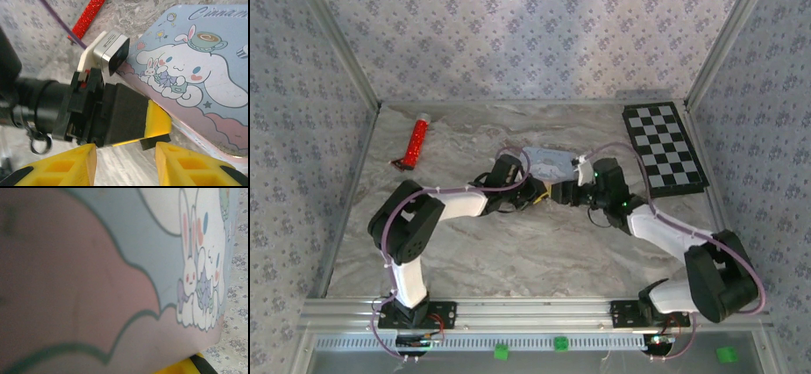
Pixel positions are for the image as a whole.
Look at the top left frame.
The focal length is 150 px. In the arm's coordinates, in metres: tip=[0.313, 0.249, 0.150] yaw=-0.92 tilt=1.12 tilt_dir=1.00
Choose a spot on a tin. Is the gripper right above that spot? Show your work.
Tin: at (201, 74)
Spot straight below the gripper: (152, 158)
Error right in the image ≈ 0.052 m
Error up in the image ≈ 0.065 m
Image right, in the arm's axes = (cos(yaw), sin(yaw)) = (cos(-0.92), sin(-0.92)) = (0.606, -0.796)
Image up, in the arm's axes = (-sin(yaw), cos(yaw)) = (0.796, 0.606)
Move = error right * image right + error up * image up = 0.052 * (0.606, -0.796) + 0.065 * (0.796, 0.606) = (0.083, -0.002) m
Target = tip + move = (0.313, 0.249) + (0.083, -0.002) = (0.396, 0.247) m
Distance to move = sqrt(0.083^2 + (-0.002)^2) = 0.083 m
Lined up (within 0.02 m)? 0.083 >= 0.02, so no
